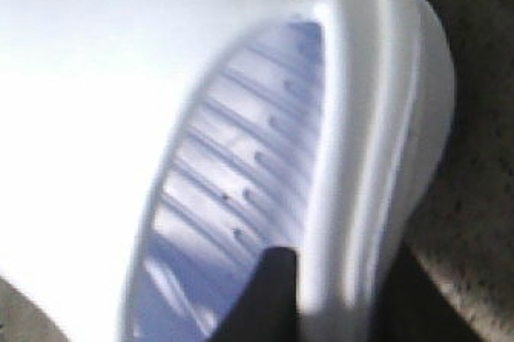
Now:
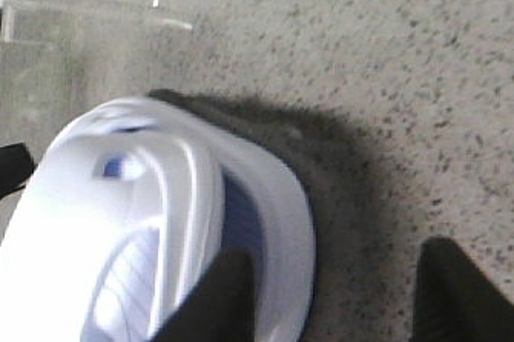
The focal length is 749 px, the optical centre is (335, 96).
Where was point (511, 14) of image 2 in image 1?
out of view
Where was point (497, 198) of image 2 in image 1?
out of view
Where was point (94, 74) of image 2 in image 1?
out of view
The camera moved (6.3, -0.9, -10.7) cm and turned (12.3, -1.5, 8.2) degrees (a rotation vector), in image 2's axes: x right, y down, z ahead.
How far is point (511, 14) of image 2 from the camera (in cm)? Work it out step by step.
In image 1: out of view, so can't triangulate
Depth ≈ 20.7 cm
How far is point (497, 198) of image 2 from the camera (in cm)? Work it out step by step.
In image 1: out of view, so can't triangulate
Depth ≈ 20.5 cm
